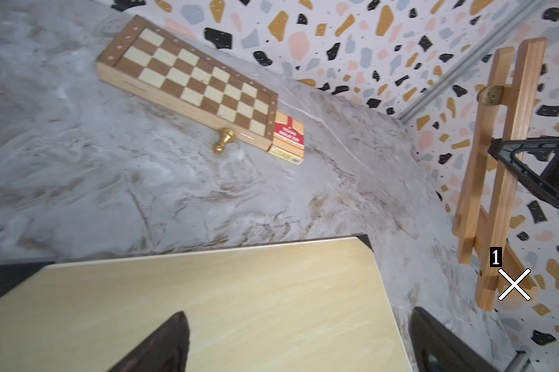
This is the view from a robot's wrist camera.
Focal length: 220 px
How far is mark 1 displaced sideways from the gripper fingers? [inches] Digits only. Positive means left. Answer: -9.3
